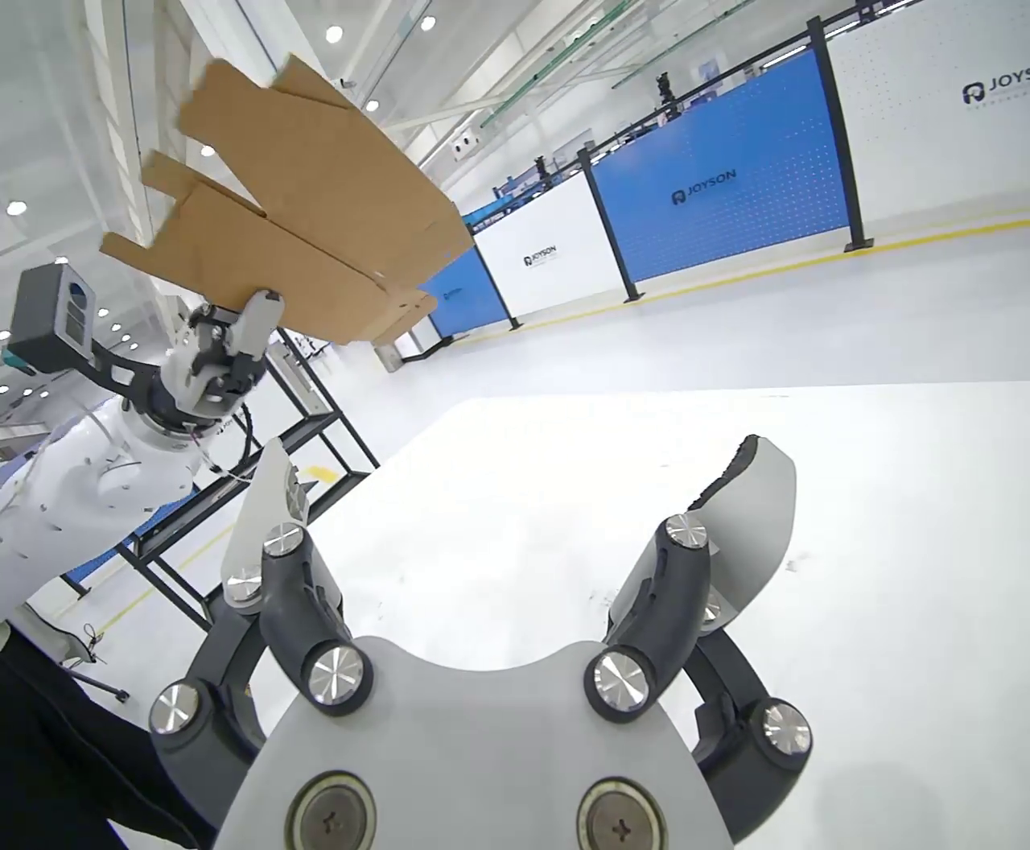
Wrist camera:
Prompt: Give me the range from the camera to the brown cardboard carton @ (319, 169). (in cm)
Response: That's 20.9 cm.

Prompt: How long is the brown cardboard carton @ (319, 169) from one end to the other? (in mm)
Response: Probably 170 mm.

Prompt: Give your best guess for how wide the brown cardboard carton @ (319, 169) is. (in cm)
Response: The brown cardboard carton @ (319, 169): about 7.7 cm.

